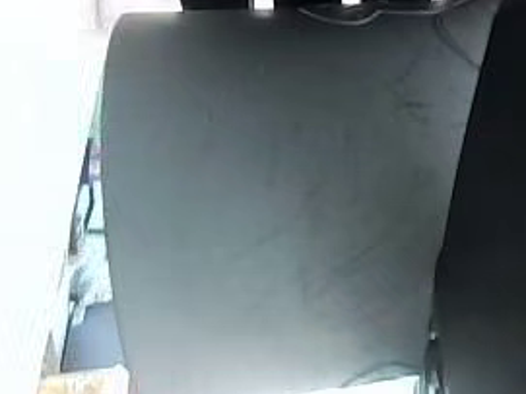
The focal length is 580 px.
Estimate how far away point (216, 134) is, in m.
0.088
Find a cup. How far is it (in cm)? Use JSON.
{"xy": [278, 210], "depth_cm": 8.4}
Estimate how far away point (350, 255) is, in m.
0.084
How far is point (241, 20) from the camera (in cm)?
9.9
